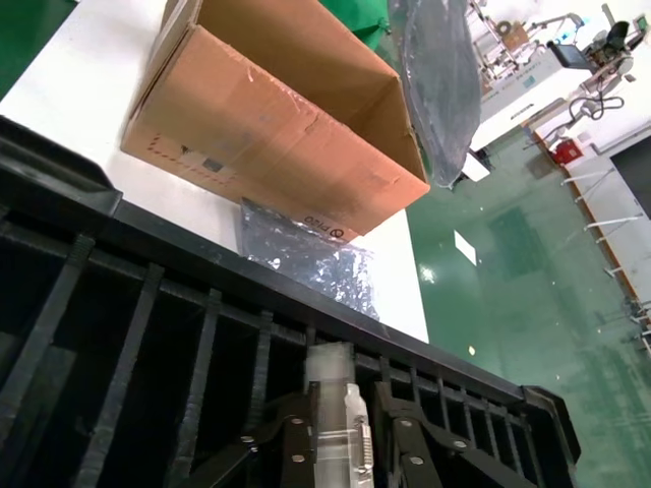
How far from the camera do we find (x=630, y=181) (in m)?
5.979

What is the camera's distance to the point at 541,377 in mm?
2737

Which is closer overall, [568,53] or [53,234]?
[53,234]

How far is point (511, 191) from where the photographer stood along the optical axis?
4447mm

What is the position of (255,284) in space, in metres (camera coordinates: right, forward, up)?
(-0.045, 0.251, -0.024)

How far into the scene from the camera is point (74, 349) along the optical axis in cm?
27.5

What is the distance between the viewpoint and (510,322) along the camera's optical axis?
9.254ft

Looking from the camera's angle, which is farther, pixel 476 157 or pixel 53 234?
pixel 476 157

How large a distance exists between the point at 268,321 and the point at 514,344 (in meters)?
2.812

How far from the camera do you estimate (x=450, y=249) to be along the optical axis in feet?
8.829

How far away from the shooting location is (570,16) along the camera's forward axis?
5704mm

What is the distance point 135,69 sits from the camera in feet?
1.569

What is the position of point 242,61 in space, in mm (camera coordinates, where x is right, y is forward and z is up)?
(-72, 334, 156)

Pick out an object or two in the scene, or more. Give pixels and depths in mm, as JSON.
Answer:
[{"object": "bracket", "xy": [336, 381], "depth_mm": 276}]

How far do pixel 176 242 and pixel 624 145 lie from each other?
7.735 m

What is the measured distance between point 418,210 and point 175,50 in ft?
7.942

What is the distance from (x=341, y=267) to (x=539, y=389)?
0.890 feet
